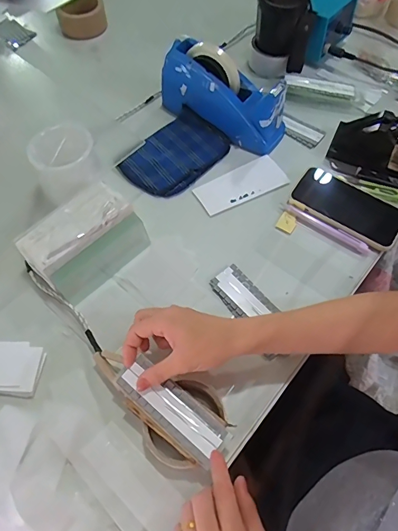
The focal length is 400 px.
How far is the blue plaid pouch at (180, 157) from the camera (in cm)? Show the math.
Edge pixels: (137, 188), (211, 124)
Actual size ≈ 15.5 cm
Apparent size = √((211 - 137)² + (188 - 124)²) = 98 px
Distance = focal length · actual size / apparent size = 400 · 15.5 / 98 = 63.3 cm
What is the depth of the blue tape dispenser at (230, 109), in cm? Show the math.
Edge pixels: (162, 67), (284, 126)
Actual size ≈ 21.8 cm
Apparent size = √((284 - 162)² + (126 - 67)²) = 136 px
Distance = focal length · actual size / apparent size = 400 · 21.8 / 136 = 64.1 cm
